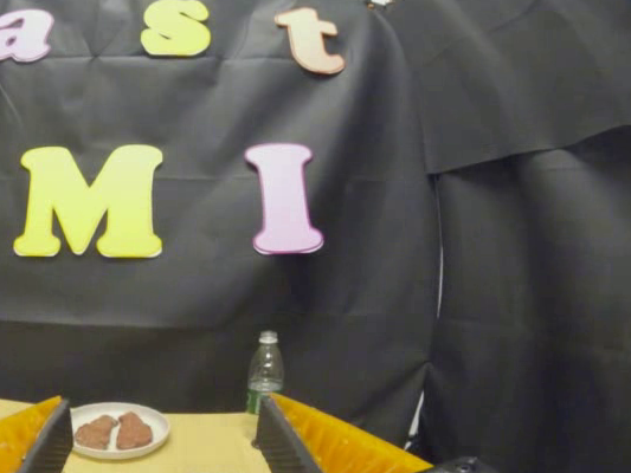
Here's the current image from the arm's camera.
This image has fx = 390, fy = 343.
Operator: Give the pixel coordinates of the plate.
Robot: (117, 431)
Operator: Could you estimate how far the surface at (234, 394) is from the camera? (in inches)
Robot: Depth: 34.3 in.
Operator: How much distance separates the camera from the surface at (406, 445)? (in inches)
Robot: The surface at (406, 445) sits about 41.2 in away.
